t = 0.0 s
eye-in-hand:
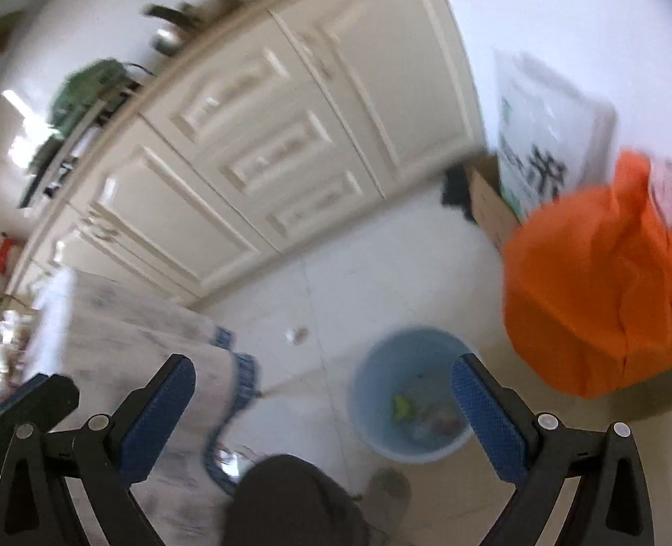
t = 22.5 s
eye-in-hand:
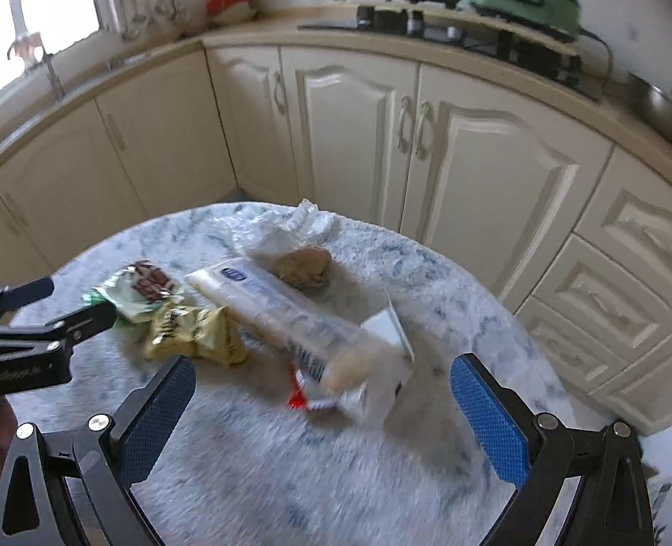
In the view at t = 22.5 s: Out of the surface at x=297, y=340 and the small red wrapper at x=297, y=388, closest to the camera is the surface at x=297, y=340.
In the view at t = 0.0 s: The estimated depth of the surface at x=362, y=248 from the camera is 105.7 cm.
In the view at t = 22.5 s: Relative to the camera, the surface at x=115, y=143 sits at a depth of 76.3 cm.
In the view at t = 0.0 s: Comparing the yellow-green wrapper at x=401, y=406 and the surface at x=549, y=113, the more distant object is the yellow-green wrapper at x=401, y=406.
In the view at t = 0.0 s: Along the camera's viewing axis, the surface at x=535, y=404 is 56.8 cm out.
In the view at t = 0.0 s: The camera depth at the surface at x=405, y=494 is 57.2 cm.
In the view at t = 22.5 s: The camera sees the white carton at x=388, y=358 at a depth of 15.7 cm.
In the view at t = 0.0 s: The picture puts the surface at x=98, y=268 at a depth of 91.6 cm.
